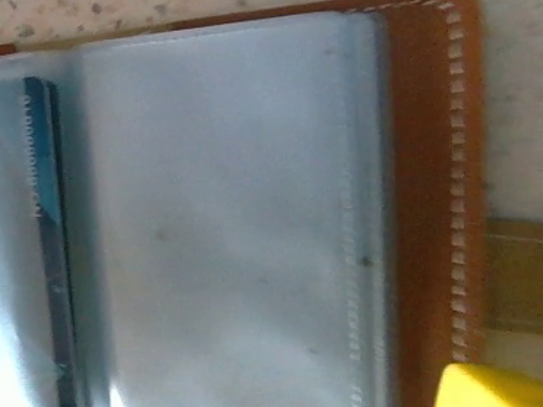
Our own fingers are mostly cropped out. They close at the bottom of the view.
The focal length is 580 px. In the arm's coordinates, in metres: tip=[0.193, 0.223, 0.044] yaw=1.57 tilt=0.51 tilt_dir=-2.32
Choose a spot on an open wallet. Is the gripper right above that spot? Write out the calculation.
Open wallet: pixel (221, 264)
Going straight down, the gripper lands at: (247, 340)
Gap right in the image ~ -0.005 m
Gap up in the image ~ 0.016 m
Image right, in the arm's axes = (cos(yaw), sin(yaw)) = (cos(1.57), sin(1.57)) = (0.001, 1.000)
Image up, in the arm's axes = (-sin(yaw), cos(yaw)) = (-1.000, 0.001)
Move = gap right * image right + gap up * image up = -0.005 * (0.001, 1.000) + 0.016 * (-1.000, 0.001) = (-0.016, -0.005) m
New position = tip + move = (0.193, 0.223) + (-0.016, -0.005) = (0.177, 0.218) m
Length of the move = sqrt((-0.016)**2 + (-0.005)**2) = 0.017 m
Lined up (within 0.02 m)? 0.017 < 0.02, so yes
